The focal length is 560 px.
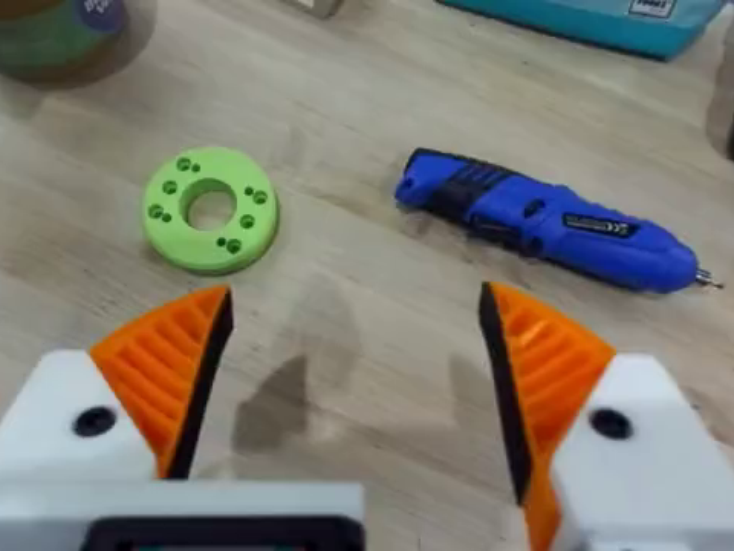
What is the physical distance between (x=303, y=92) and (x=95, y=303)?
8.39 inches

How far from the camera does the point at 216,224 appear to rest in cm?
38.2

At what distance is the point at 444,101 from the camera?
0.430 m

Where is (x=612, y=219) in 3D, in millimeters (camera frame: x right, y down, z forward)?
(160, -37, 373)

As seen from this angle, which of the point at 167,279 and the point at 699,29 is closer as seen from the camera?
the point at 167,279

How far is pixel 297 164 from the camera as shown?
40.4 centimetres

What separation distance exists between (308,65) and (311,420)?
264mm

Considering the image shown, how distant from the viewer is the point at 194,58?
41.8 cm

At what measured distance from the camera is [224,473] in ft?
1.124

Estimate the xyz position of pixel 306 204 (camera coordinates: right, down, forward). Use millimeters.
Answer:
(-43, -51, 396)

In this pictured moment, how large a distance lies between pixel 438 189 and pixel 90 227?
237 mm

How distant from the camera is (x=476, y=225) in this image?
381mm

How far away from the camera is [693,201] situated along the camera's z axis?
1.408ft

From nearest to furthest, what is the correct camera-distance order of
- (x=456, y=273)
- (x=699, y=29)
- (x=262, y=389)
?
1. (x=262, y=389)
2. (x=456, y=273)
3. (x=699, y=29)

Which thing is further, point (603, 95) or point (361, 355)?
point (603, 95)

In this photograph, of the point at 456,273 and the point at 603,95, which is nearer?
the point at 456,273

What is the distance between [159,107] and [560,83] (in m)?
0.309

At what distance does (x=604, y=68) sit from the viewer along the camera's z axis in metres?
0.454

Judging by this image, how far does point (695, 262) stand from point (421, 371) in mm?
190

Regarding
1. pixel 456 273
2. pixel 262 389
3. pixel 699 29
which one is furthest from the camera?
pixel 699 29

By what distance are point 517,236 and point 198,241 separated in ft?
0.691

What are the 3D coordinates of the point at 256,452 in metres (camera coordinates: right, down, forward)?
(-0.069, 0.110, 0.348)

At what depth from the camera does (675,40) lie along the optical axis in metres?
0.444
